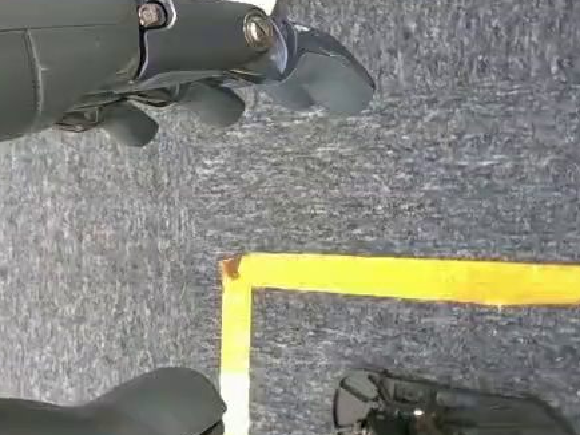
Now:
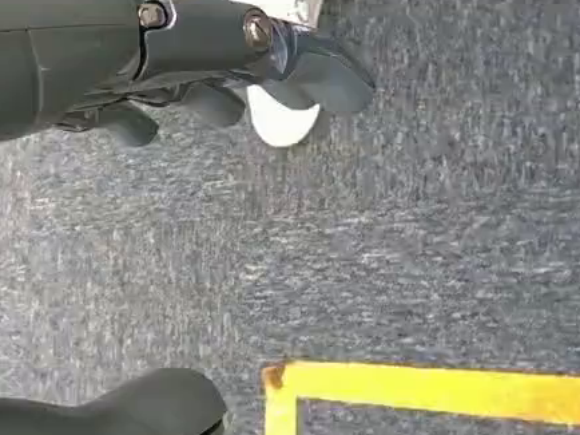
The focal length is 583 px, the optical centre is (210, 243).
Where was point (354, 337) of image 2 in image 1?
[307, 229]
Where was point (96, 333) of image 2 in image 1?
[55, 230]
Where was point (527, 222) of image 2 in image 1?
[475, 116]
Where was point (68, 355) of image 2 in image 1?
[28, 252]
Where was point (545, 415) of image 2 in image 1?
[479, 298]
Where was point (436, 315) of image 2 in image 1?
[385, 207]
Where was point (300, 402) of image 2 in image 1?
[255, 291]
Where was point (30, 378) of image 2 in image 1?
out of view
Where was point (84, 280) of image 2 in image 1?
[40, 177]
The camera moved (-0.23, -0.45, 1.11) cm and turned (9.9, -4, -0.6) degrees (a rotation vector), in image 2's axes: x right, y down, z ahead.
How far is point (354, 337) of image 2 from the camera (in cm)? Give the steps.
Same point in image 1: (307, 229)
Lens distortion: small
Corrected for the turn = (307, 229) rotated by (-9.9, 4, 0.6) degrees = (350, 332)
Parallax in y = 332 - 337 = -5 px, too small to triangulate
Depth ≈ 80.5 cm
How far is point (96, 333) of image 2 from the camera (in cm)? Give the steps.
Same point in image 1: (55, 230)
Lens distortion: small
Corrected for the turn = (55, 230) rotated by (-9.9, 4, 0.6) degrees = (96, 329)
Parallax in y = 329 - 333 = -4 px, too small to triangulate
Depth ≈ 113.3 cm
